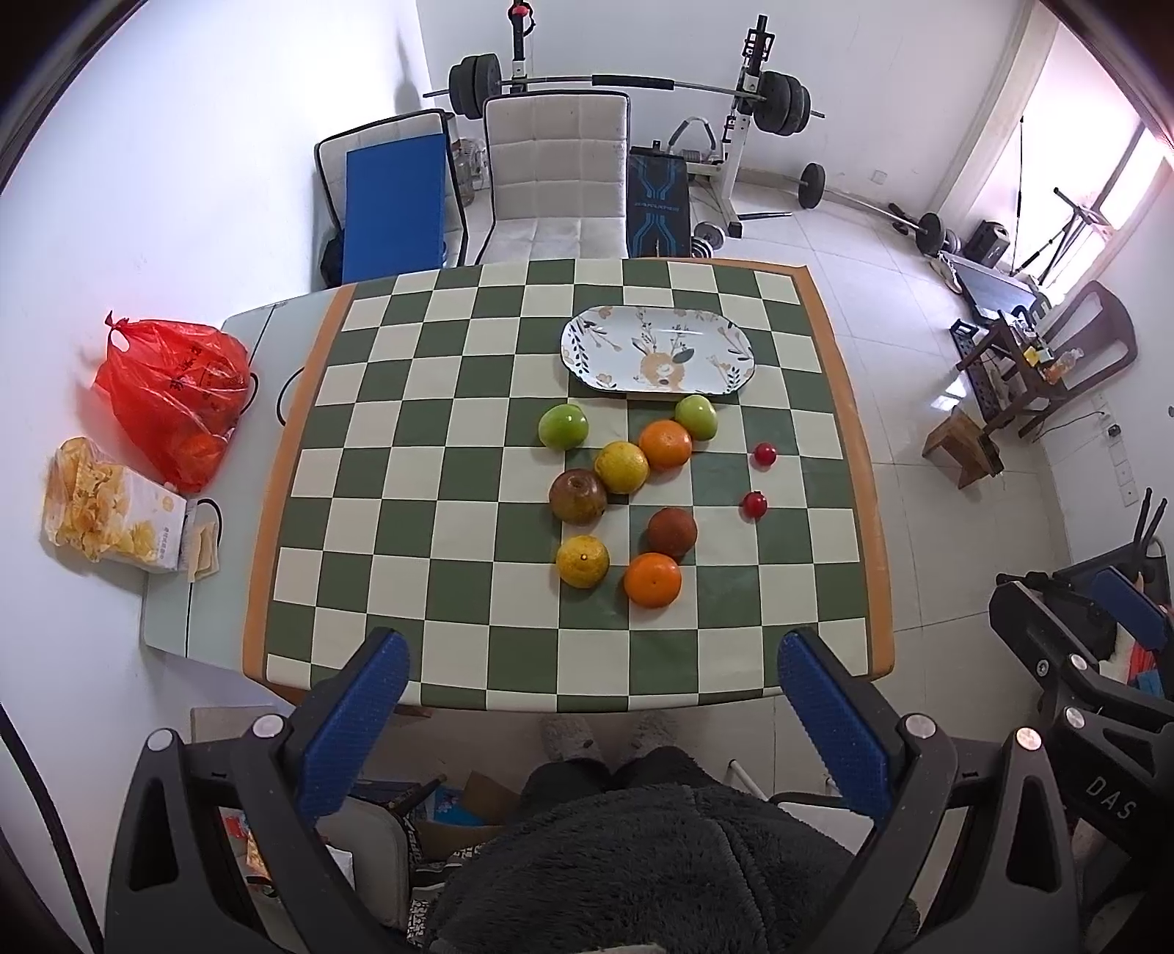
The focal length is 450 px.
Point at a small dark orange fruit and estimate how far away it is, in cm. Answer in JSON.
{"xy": [654, 574], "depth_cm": 46.9}
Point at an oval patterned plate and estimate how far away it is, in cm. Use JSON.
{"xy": [613, 346], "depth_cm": 61.8}
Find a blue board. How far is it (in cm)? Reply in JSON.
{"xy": [393, 180], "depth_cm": 89.6}
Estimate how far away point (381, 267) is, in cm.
100.1
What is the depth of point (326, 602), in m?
0.490
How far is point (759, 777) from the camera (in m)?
1.019
